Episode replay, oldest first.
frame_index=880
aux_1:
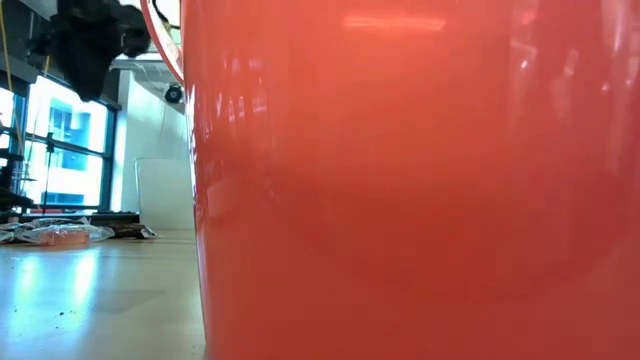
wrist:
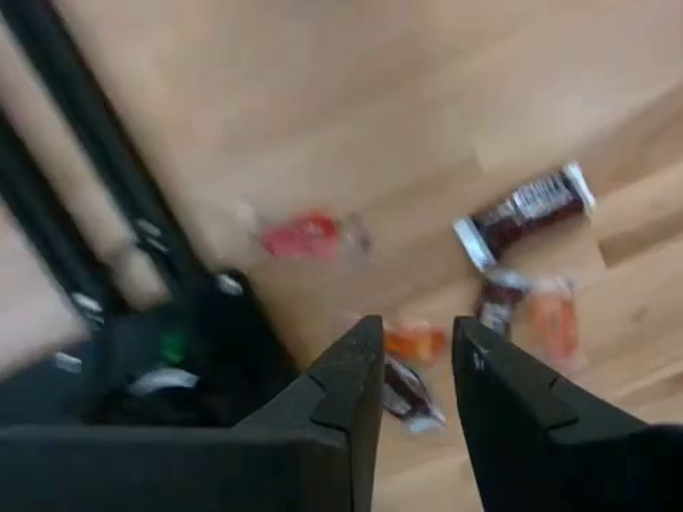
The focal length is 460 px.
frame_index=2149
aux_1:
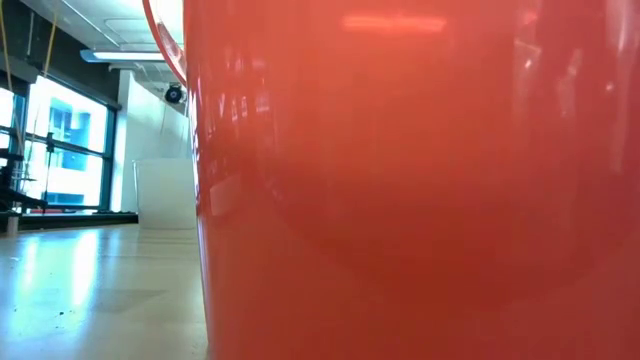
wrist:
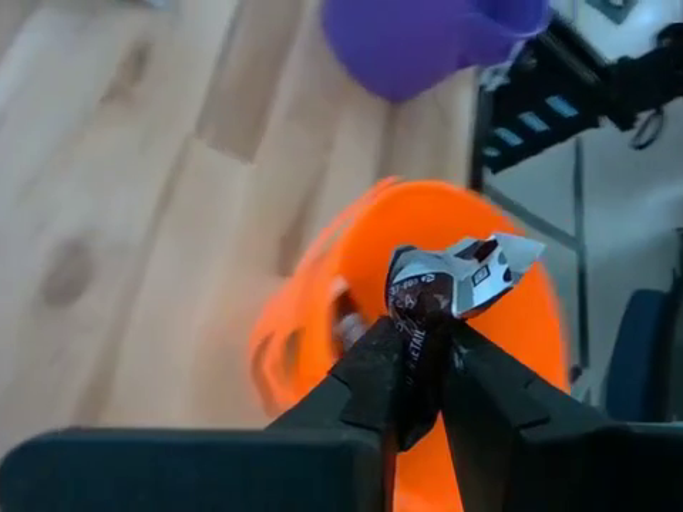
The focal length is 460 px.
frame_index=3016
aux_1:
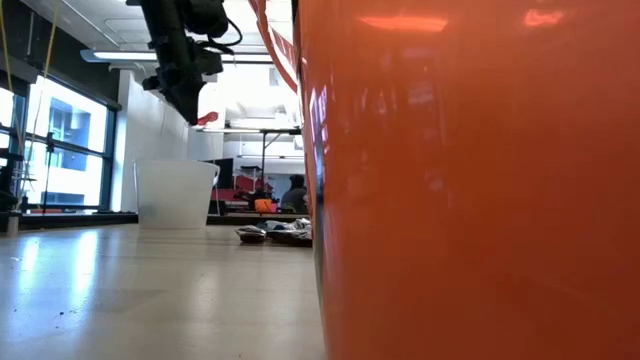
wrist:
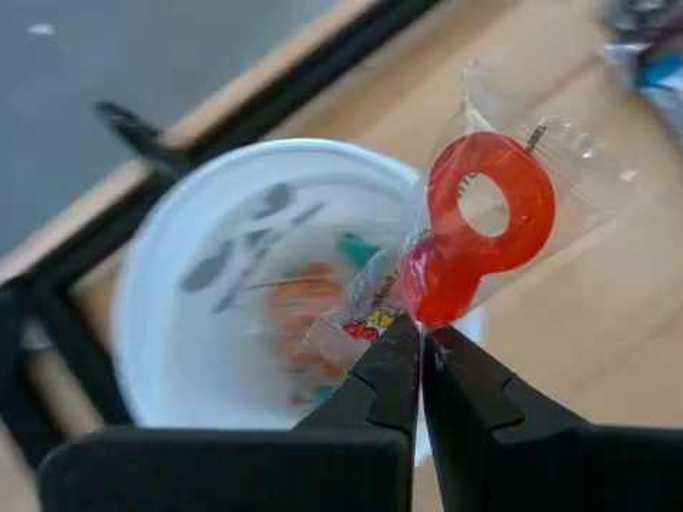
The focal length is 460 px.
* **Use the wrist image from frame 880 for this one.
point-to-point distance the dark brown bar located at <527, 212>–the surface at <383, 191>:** 9 cm.
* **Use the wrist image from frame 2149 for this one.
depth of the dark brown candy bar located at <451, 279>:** 10 cm.
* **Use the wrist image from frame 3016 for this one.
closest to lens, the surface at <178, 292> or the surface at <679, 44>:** The surface at <178, 292>.
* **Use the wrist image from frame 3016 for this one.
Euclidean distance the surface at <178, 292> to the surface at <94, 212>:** 13 cm.
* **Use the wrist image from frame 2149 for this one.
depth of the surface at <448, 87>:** 43 cm.
